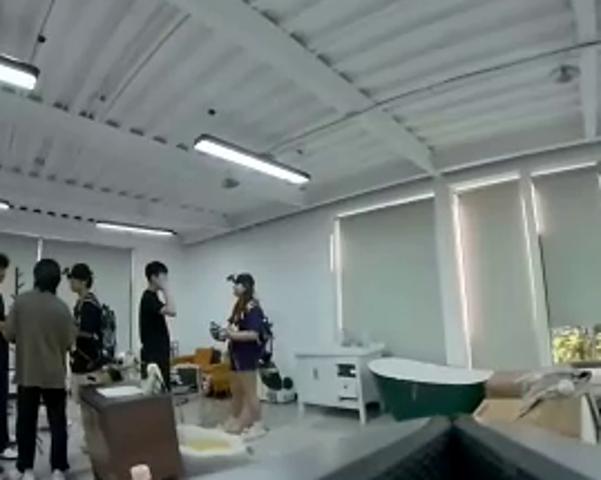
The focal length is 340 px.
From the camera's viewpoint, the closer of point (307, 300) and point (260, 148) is point (260, 148).
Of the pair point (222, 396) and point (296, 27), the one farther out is point (222, 396).
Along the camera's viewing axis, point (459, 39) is 1.84 metres out.
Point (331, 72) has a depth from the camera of 2.35 metres.
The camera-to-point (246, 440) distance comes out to 3.24 metres.
